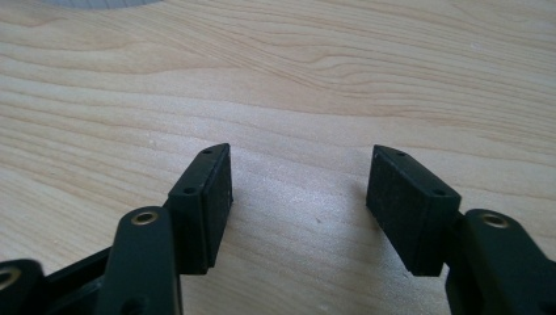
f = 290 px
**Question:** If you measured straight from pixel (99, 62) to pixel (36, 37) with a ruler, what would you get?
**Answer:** 4.4 centimeters.

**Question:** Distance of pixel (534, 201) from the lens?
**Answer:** 11.0 centimeters.

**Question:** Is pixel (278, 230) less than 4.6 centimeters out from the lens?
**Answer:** Nope.

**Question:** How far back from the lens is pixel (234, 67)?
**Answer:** 14.2 centimeters.

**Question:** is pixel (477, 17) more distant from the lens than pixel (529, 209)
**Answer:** Yep.

